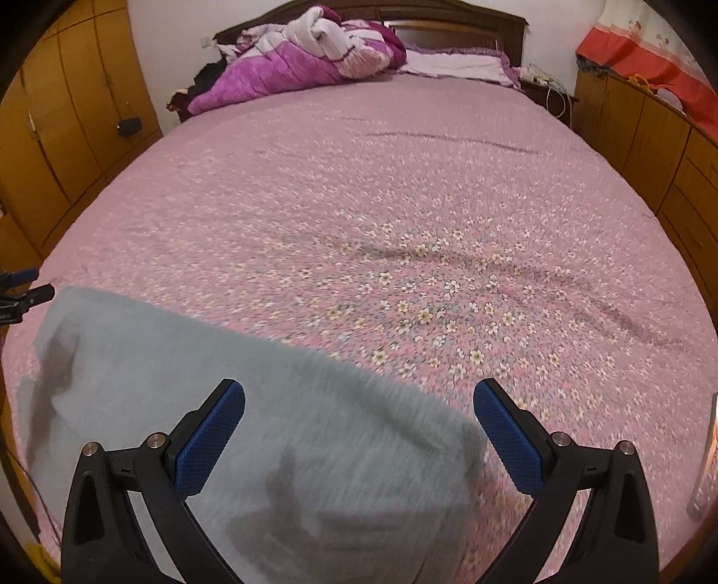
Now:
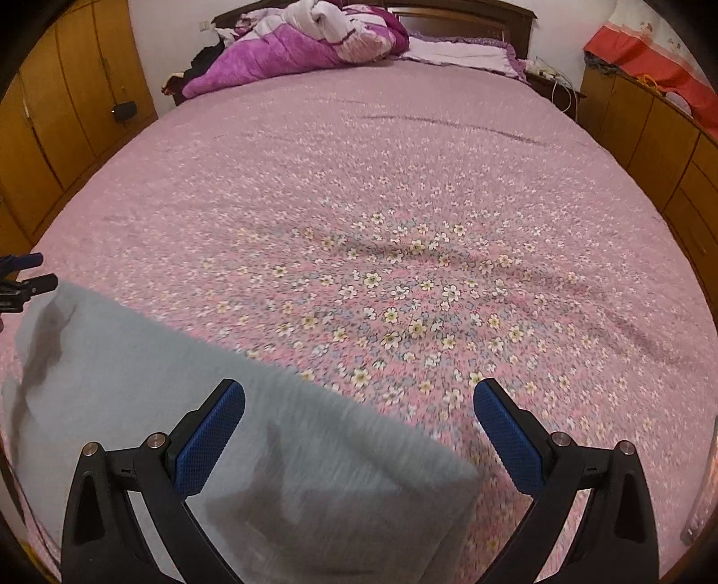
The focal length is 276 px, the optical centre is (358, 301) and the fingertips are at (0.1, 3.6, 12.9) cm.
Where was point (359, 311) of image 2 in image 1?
[376, 304]
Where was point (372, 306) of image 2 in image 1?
[386, 299]
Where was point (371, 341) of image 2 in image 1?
[387, 328]
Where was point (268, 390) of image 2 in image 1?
[301, 369]
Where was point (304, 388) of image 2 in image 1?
[333, 366]
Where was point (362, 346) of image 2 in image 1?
[380, 332]
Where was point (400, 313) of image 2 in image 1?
[410, 304]
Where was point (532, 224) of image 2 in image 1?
[523, 227]
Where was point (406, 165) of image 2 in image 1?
[409, 180]
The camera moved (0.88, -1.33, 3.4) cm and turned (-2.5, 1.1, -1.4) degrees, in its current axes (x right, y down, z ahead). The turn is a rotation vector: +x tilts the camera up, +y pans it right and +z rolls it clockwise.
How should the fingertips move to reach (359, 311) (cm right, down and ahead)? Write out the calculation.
Same point in image 1: (376, 304)
Lens distortion: small
Corrected for the turn = (376, 304) rotated by (2.5, -1.1, 1.4) degrees = (371, 292)
Parallax in y = 292 - 311 = -19 px
Pixels from centre = 292 - 301 = -9 px
Depth = (focal length * move down - pixels from centre * move ahead) / parallax = (276 * (-1.33) - (-9) * 3.4) / (-19) = (-367.08 - (-30.6)) / (-19) = -336.48 / (-19) = 17.7 cm
Right of the camera = (x - centre x) * depth / focal length = (359 - 358) * 17.7 / 276 = 0.1 cm
Down from the camera = (y - centre y) * depth / focal length = (311 - 301) * 17.7 / 276 = 0.6 cm
Offset = (right, down, depth) - fingertips = (0.1, 0.6, 17.7) - (0.1, 3.6, 12.9) = (0.0, -3.0, 4.8) cm
Between the fingers? no
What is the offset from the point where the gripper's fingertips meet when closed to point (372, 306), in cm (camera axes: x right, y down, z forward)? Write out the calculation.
Same point in image 1: (386, 299)
Lens distortion: small
Corrected for the turn = (386, 299) rotated by (2.5, -1.1, 1.4) degrees = (381, 288)
Parallax in y = 288 - 306 = -18 px
Pixels from centre = 288 - 301 = -13 px
Depth = (focal length * move down - pixels from centre * move ahead) / parallax = (276 * (-1.33) - (-13) * 3.4) / (-18) = (-367.08 - (-44.2)) / (-18) = -322.88 / (-18) = 17.9 cm
Right of the camera = (x - centre x) * depth / focal length = (372 - 358) * 17.9 / 276 = 0.9 cm
Down from the camera = (y - centre y) * depth / focal length = (306 - 301) * 17.9 / 276 = 0.3 cm
Offset = (right, down, depth) - fingertips = (0.9, 0.3, 17.9) - (0.1, 3.6, 12.9) = (0.8, -3.3, 5.0) cm
Between the fingers? no
